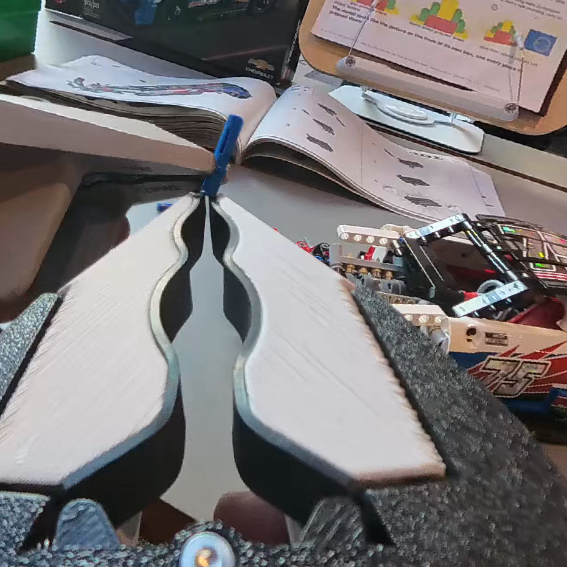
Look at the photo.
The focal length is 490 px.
how far past pixel [11, 449] is pixel [555, 140], depth-wise
A) 84 inches
B) 140 inches
C) 51 inches
B
distance from camera to pixel [150, 118]?
A) 27 inches
B) 17 inches
C) 11 inches
D) 42 inches
B
How much more depth does pixel [196, 389] have than pixel [375, 348]?
A) 6 inches
B) 12 inches
C) 24 inches
D) 3 inches
A
How far does pixel [354, 287] lie from the point of view of this shot?
A) 4 inches
B) 2 inches
C) 7 inches
D) 1 inch
A
What's the range from the camera to pixel [139, 490]?
A) 3 inches
B) 1 inch
A
Compute the norm of the vector from pixel [354, 287] to pixel [150, 118].
A) 70 inches
B) 7 inches
C) 33 inches
D) 16 inches
D
